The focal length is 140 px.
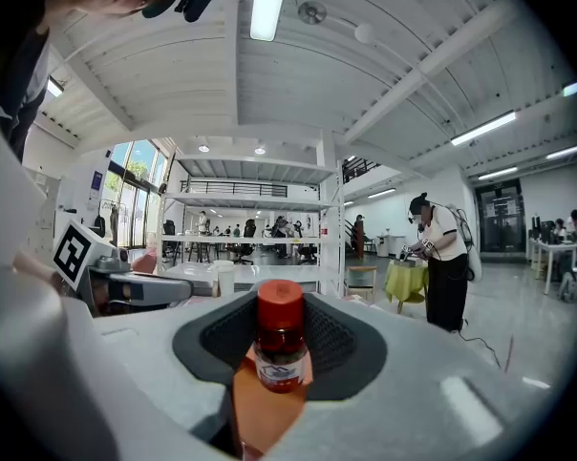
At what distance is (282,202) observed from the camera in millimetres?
1564

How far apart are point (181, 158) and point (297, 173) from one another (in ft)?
4.500

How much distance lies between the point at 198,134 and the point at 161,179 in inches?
236.28

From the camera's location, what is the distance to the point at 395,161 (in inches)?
106.42

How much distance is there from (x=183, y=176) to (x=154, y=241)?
4.124 meters

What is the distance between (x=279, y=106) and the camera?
1.689 metres

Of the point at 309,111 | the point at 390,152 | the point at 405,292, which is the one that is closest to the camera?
the point at 405,292

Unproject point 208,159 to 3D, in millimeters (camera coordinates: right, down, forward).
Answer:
(-841, -744, 1301)

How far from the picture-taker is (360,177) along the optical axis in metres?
4.500

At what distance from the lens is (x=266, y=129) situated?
195.2 centimetres

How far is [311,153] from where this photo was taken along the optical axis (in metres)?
6.681

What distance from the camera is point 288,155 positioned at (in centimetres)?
649.1

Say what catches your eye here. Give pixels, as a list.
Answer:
- bottle (280, 350)

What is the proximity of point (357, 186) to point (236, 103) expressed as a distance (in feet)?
14.826

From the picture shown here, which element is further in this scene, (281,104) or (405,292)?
(281,104)

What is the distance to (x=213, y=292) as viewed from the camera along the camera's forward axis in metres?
0.466

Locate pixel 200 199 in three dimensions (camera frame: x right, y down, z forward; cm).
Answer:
(-92.6, -32.6, 134.3)

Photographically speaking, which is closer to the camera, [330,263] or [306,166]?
[306,166]
